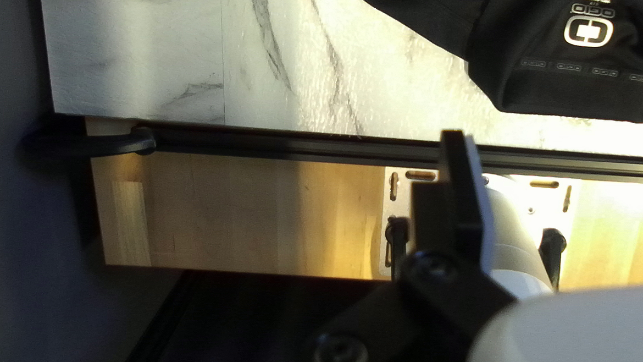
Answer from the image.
deeper object, point <500, 139> vs point <196, 344>: point <196, 344>
closest between point <215, 357> and point <342, 77>: point <342, 77>
point <231, 354> camera distance: 85.0cm
